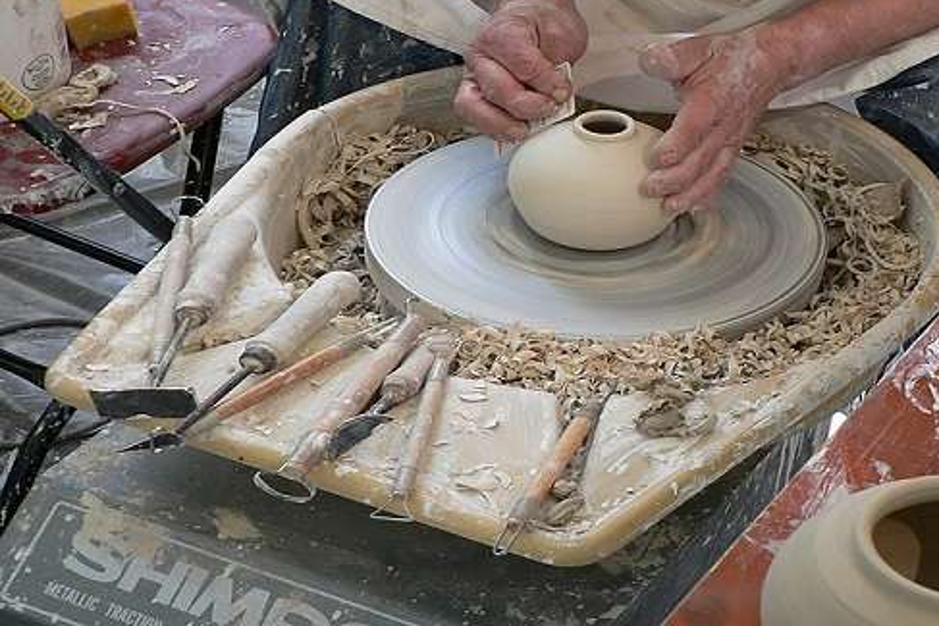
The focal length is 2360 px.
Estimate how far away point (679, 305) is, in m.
1.596
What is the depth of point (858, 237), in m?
1.702
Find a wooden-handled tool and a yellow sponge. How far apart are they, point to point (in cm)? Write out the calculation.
Wooden-handled tool: pixel (272, 347), depth ≈ 143.7 cm
Yellow sponge: pixel (95, 8), depth ≈ 179.7 cm
Gap in the image plane ≈ 31.2 cm
Depth gap = 179.7 − 143.7 = 36.0 cm
Straight-line distance = √(gap in the image plane² + depth gap²) = √(31.2² + 36.0²) = 47.6 cm
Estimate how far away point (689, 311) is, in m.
1.590
